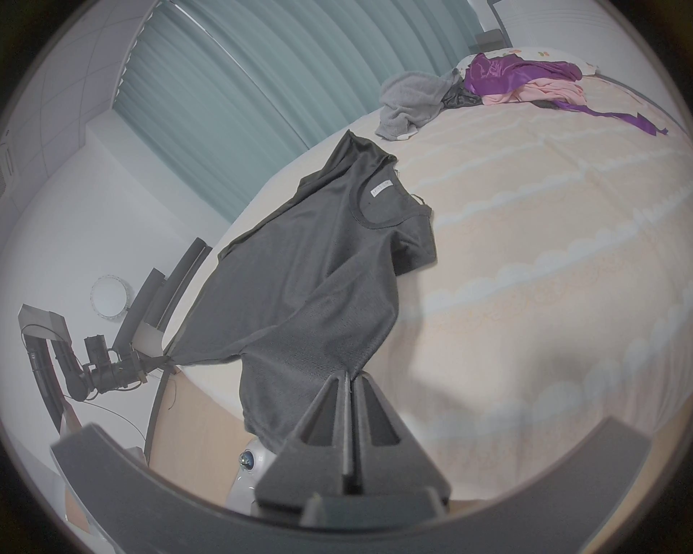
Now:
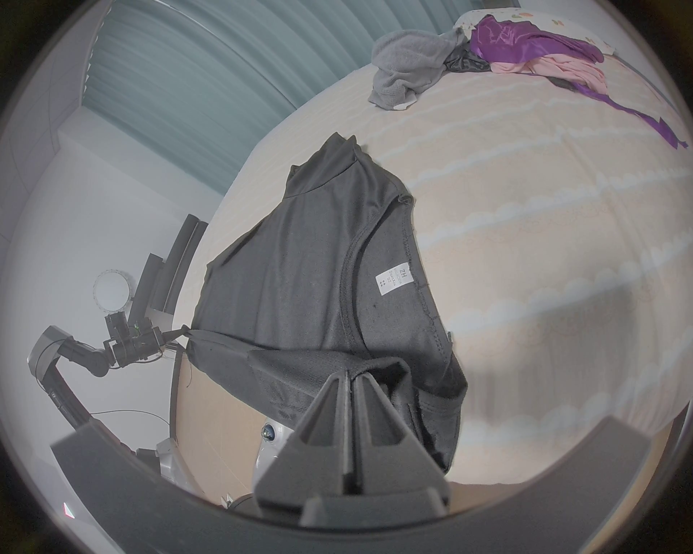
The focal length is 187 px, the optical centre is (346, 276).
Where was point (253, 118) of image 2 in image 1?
[269, 154]
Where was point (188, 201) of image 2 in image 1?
[199, 225]
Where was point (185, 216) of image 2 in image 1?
[193, 239]
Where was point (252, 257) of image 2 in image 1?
[256, 264]
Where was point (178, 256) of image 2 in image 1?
[179, 277]
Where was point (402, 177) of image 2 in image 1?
[405, 185]
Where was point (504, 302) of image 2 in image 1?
[511, 266]
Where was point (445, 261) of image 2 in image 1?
[448, 241]
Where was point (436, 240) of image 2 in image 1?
[438, 226]
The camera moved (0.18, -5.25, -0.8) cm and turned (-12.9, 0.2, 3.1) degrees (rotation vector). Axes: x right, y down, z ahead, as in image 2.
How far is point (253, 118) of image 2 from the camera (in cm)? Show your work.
Match in image 1: (269, 154)
Lens distortion: too large to triangulate
Depth ≈ 122.7 cm
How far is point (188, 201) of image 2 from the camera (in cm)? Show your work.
Match in image 1: (199, 225)
Lens distortion: too large to triangulate
Depth ≈ 179.7 cm
